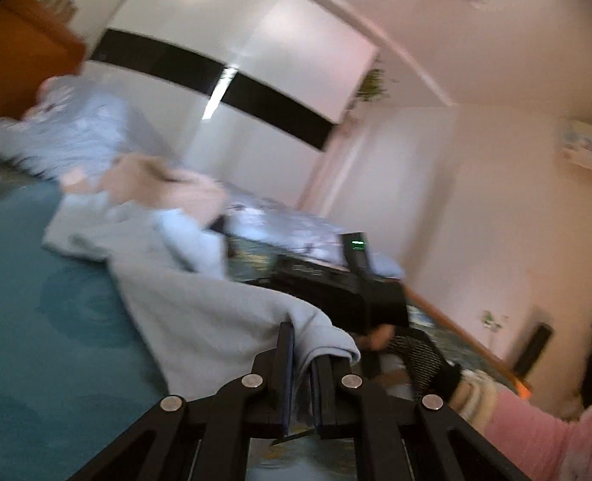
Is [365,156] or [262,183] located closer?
[262,183]

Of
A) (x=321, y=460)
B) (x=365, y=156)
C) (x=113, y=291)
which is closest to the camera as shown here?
(x=321, y=460)

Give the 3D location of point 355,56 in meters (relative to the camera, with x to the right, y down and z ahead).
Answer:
(0.525, -1.668, 1.894)

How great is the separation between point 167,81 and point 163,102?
0.164 meters

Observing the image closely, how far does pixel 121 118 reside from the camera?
838mm

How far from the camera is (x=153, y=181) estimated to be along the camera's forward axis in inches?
19.59

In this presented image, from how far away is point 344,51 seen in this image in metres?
1.845

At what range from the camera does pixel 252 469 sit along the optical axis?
144mm

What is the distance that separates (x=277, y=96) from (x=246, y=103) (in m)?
0.251

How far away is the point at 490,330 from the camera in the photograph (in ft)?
5.109

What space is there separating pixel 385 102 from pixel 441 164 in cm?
149.6

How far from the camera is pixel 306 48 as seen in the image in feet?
5.667

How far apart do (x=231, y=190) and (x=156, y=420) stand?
1341 millimetres

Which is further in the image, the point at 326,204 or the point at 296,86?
the point at 326,204

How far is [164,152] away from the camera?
1.165 metres

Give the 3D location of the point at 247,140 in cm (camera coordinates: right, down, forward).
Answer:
(-36.2, -75.7, 186.1)

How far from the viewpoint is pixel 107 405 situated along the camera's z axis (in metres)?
0.135

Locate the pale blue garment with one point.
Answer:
(208, 314)

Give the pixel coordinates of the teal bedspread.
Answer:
(15, 301)
